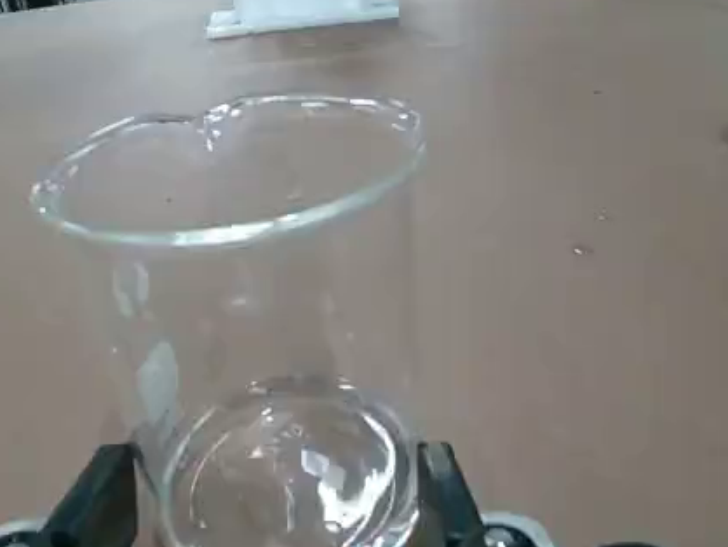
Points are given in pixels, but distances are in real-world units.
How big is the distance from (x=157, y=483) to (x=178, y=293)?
0.195ft

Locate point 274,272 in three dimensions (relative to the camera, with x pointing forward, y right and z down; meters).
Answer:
(0.149, -0.020, 0.000)

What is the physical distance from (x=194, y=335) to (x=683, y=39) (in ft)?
1.760

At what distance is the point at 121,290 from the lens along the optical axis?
159 millimetres

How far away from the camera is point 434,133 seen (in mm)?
413

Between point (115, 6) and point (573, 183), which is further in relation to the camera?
point (115, 6)

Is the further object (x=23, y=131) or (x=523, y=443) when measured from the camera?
(x=23, y=131)

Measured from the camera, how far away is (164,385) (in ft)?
0.527

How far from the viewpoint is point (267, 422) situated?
0.171 metres

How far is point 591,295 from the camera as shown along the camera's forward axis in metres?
0.252

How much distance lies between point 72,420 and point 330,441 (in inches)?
3.66

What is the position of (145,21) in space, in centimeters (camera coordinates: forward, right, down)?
(90.3, -30.7, -35.3)

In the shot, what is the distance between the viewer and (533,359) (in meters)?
0.223

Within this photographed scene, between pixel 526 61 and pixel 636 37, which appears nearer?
pixel 526 61

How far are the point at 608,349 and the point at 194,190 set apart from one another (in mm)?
144

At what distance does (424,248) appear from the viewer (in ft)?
0.958

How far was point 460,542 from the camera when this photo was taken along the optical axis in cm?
11.1

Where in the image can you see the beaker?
[251, 344]
